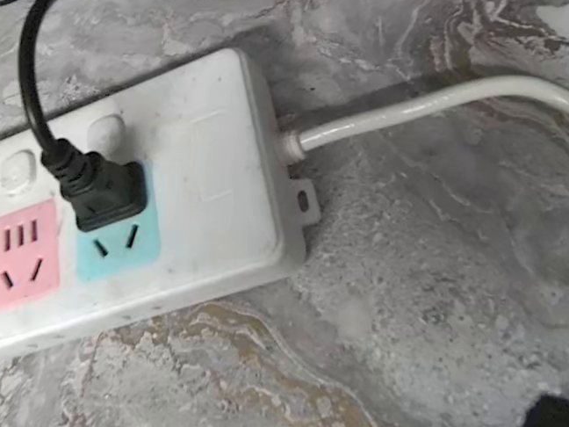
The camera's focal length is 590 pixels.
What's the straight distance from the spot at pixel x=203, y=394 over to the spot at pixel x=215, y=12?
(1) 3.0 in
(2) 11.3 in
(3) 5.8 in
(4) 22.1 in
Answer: 3
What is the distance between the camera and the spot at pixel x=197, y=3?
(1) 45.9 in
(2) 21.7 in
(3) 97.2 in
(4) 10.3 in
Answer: 4
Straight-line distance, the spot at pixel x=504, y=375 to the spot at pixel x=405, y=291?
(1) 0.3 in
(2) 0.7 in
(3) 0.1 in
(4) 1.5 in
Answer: 4
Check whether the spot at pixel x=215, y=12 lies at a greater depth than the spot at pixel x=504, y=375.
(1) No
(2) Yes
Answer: 2
